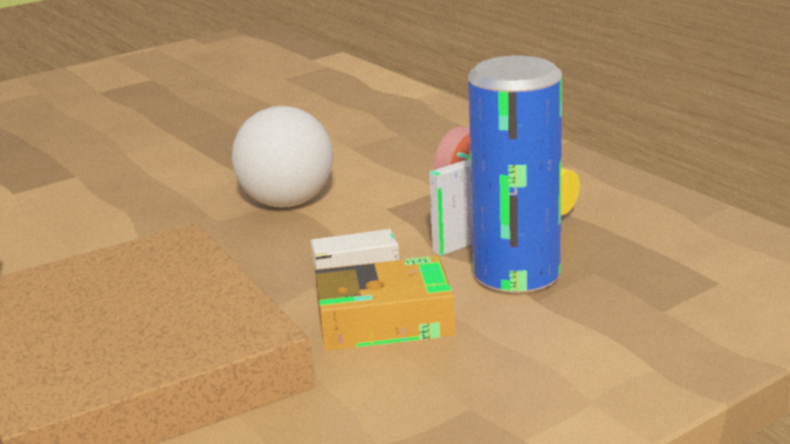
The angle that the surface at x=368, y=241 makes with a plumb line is 89°.
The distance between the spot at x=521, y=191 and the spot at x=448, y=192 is 0.078 metres.
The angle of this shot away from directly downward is 64°.
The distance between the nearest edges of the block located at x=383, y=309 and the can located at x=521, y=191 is 0.024 metres.
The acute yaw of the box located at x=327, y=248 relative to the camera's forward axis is 80°.
